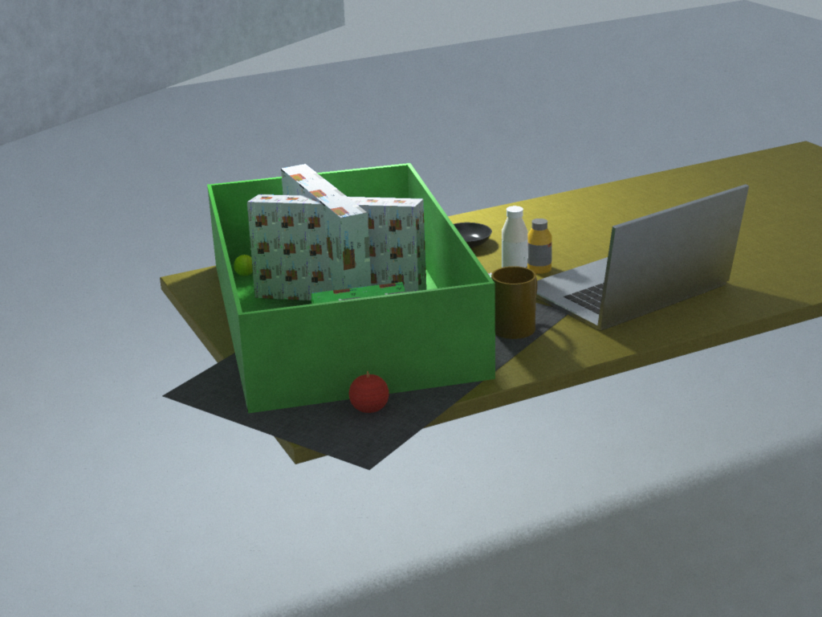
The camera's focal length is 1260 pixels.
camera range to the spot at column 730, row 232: 2.27 metres
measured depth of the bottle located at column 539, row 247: 2.39 metres
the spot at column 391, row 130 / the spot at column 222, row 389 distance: 3.75 metres
